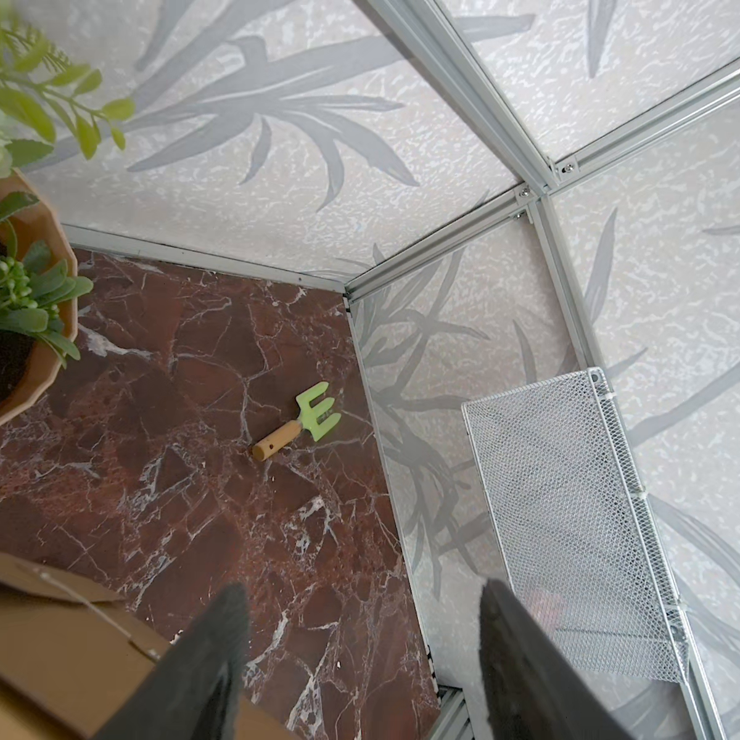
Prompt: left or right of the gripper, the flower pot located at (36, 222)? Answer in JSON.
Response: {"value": "left"}

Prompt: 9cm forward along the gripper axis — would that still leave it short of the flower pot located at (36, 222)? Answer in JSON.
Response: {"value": true}

